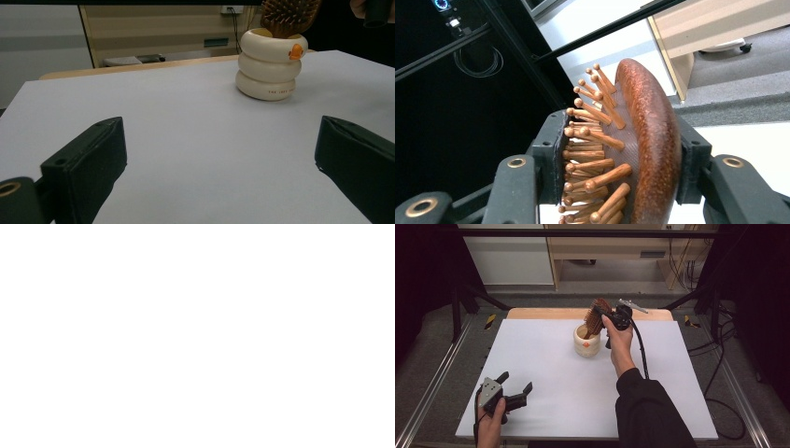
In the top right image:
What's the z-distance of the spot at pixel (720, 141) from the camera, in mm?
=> About 313 millimetres
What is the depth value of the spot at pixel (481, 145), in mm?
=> About 1239 millimetres
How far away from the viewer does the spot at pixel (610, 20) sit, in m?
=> About 1.23 metres
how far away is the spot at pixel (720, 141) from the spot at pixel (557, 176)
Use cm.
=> About 31 centimetres
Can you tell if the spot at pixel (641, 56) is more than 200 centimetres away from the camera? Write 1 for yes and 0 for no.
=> 0
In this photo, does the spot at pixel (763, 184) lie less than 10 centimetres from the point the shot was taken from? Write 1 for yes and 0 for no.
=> 1
